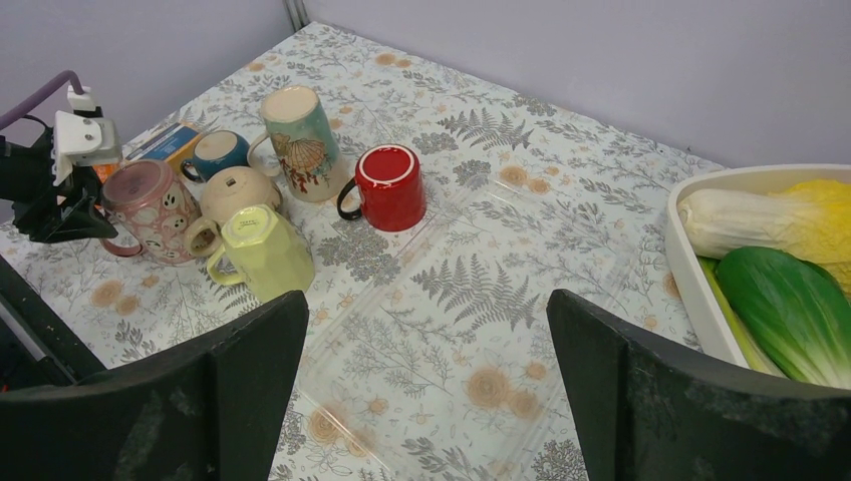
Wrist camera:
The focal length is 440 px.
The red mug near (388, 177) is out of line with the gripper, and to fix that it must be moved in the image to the right.
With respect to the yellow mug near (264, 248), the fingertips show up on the right side of the frame.
